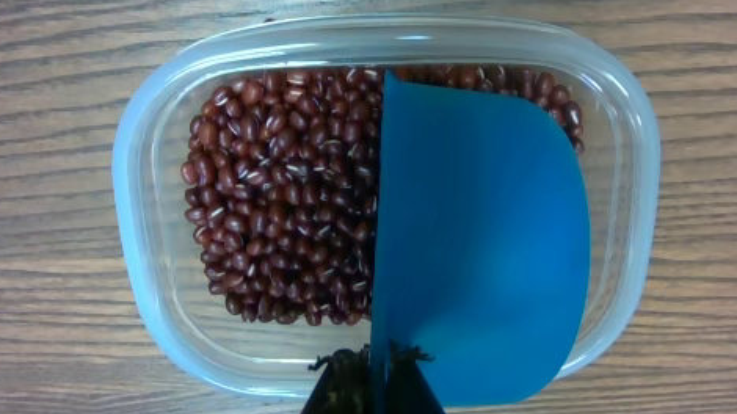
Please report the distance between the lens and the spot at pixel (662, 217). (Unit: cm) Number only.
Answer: 22.9
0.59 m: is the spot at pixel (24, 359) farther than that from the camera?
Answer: No.
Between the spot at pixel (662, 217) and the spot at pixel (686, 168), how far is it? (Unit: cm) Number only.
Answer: 2.4
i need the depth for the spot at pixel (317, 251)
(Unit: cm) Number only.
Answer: 17.3
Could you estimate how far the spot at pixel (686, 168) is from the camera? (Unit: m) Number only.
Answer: 0.222
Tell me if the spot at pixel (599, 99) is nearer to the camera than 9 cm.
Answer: No.
